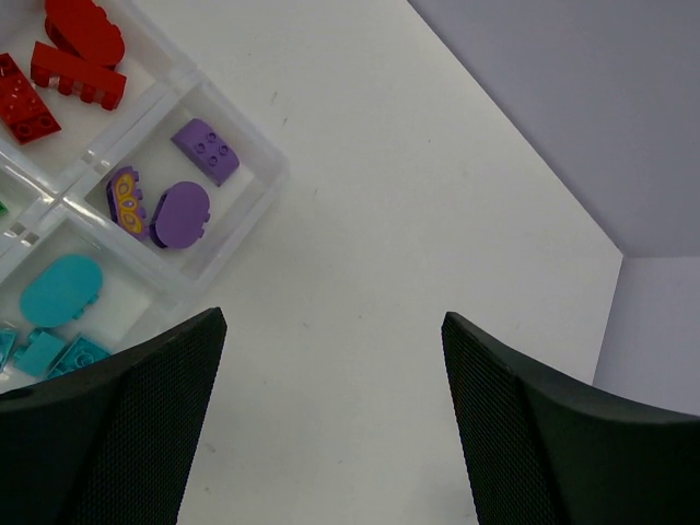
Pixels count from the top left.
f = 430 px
[request] Need depth of point 116,116 from the camera. I need it in cm.
[reply] About 38.3 cm
[request] What's the 3D distance point 251,76 to point 308,368? I need it in cm.
[reply] About 33.1 cm
[request] Guess how far point 308,368 is from the lens. I need it in cm.
[reply] About 49.8 cm
[request] Which has the lower depth value, point 251,76 or point 131,18?
[reply] Point 131,18
